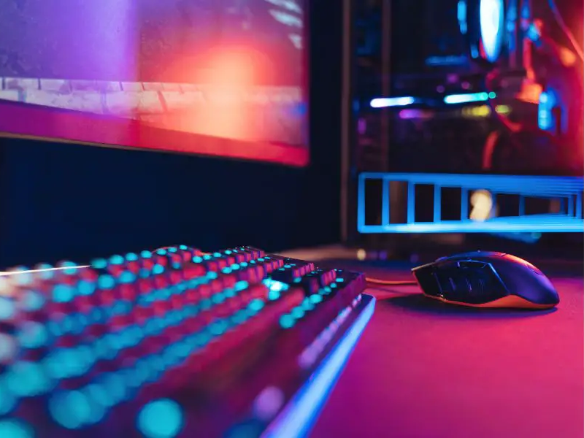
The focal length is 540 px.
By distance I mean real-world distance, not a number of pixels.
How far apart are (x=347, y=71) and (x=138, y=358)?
107cm

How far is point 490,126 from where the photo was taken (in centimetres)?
111

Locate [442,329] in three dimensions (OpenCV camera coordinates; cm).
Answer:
(14, 11, 53)

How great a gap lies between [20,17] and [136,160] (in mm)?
196

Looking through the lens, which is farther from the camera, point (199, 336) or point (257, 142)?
point (257, 142)

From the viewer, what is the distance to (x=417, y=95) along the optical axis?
1174mm

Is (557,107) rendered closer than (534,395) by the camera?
No

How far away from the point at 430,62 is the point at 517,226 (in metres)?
0.38

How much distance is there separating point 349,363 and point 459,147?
0.83 meters

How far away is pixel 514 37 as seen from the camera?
1065 mm

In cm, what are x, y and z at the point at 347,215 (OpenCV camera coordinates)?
(12, -1, 123)

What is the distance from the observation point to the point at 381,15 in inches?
47.3

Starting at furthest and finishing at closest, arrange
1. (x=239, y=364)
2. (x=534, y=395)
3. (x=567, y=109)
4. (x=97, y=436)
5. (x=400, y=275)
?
(x=567, y=109) > (x=400, y=275) > (x=534, y=395) > (x=239, y=364) > (x=97, y=436)

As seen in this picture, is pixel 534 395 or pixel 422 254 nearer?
pixel 534 395

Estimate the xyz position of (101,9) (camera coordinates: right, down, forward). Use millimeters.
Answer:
(-207, -228, 578)

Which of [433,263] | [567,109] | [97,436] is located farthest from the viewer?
[567,109]

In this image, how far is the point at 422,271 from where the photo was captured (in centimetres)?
67

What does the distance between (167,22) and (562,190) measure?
85cm

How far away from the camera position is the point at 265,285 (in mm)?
466

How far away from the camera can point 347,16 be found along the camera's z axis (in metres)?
1.23

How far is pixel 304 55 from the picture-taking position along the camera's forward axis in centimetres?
111

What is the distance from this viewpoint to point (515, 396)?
0.37 metres

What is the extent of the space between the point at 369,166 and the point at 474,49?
315 mm
